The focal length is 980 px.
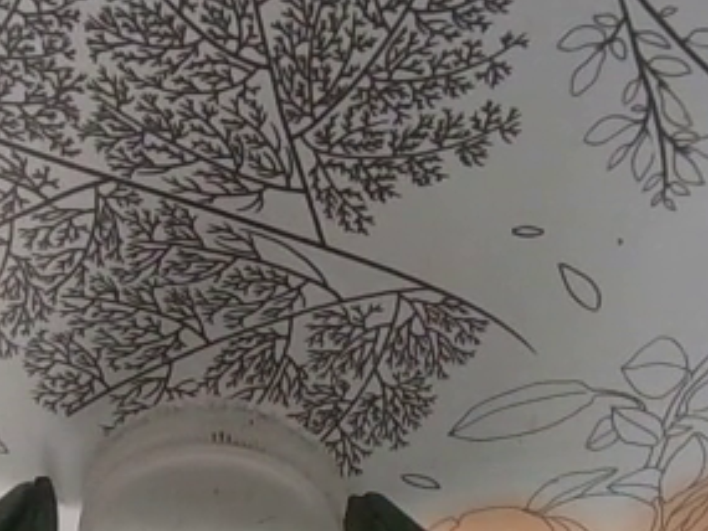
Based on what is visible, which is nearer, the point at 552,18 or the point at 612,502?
the point at 552,18

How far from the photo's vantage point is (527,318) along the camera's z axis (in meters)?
0.138

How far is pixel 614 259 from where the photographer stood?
13.5 cm

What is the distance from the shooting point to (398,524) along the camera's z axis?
0.404ft

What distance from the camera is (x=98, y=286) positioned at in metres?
0.131

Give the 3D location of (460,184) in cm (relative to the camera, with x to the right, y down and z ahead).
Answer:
(1.3, -1.0, 12.9)

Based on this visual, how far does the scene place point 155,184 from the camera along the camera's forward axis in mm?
126

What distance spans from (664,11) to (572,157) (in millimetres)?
19

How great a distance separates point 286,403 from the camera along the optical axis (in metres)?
0.141

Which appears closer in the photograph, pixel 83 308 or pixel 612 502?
pixel 83 308

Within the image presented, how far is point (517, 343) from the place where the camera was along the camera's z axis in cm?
14.0

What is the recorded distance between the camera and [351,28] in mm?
120

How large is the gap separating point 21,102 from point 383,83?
45mm

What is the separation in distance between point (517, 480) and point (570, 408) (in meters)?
0.014

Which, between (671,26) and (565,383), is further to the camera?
(565,383)

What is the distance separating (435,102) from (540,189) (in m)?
0.018

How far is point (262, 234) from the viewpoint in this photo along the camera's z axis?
130 millimetres

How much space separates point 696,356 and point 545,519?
0.034 metres

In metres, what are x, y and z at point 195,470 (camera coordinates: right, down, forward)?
(-0.021, 0.028, 0.129)

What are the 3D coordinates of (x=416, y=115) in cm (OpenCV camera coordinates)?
(0.7, -1.8, 12.5)
